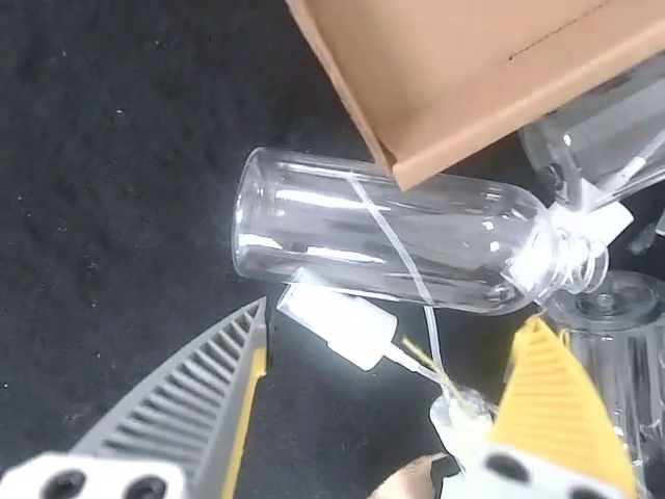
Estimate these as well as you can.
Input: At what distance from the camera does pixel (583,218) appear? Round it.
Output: 0.16 m
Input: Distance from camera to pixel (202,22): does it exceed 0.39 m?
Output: no
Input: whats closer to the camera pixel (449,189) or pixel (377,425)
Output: pixel (449,189)
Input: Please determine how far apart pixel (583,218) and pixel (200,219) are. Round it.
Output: 0.13 m
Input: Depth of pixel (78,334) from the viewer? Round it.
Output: 0.20 m
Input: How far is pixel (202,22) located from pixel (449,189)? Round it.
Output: 0.10 m
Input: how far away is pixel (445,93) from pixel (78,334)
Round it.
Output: 0.17 m
